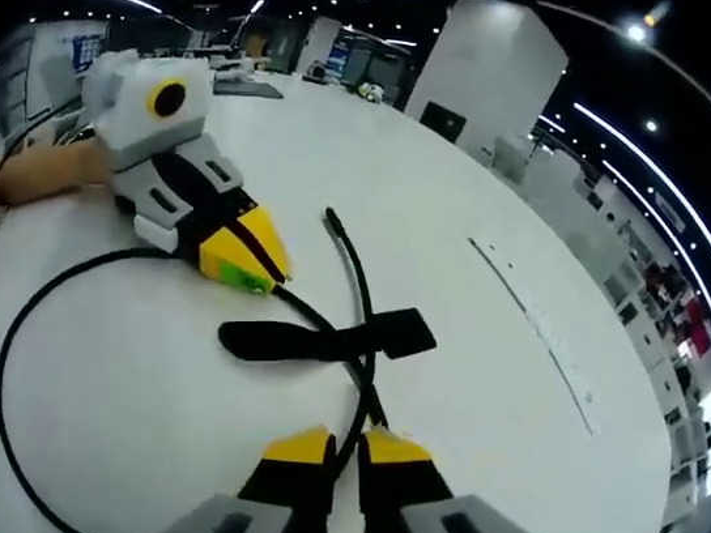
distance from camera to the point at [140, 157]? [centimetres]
12.9cm
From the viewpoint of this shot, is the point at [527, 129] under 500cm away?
Yes
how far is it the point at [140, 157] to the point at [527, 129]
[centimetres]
345.4cm
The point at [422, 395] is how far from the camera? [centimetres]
15.3cm
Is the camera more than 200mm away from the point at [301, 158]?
Yes
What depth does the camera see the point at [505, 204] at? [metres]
0.611m
